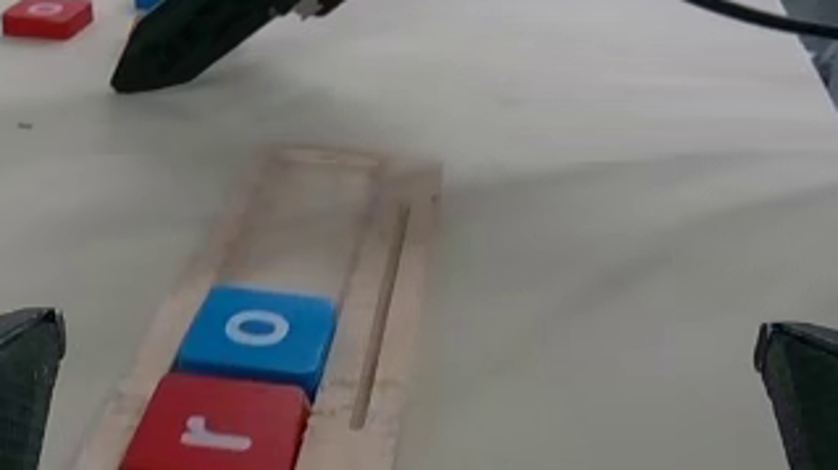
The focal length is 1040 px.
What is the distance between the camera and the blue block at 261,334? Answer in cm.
Close to 26.3 centimeters.
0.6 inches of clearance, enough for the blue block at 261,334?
no
